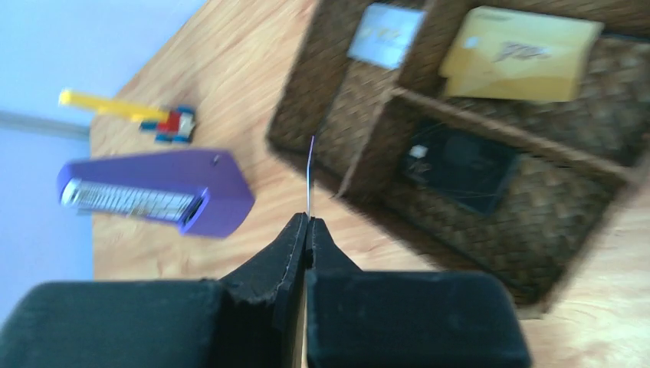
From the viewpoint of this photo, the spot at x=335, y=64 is 0.34 metres away.
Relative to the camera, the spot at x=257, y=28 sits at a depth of 0.47 metres.
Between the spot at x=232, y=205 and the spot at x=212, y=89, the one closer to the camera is the spot at x=232, y=205.
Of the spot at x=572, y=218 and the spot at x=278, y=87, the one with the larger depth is the spot at x=278, y=87.
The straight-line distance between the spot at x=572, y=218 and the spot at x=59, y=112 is 1.02 metres.
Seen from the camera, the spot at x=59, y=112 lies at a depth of 0.80 metres.
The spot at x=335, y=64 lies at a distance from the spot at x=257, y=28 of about 0.19 metres.
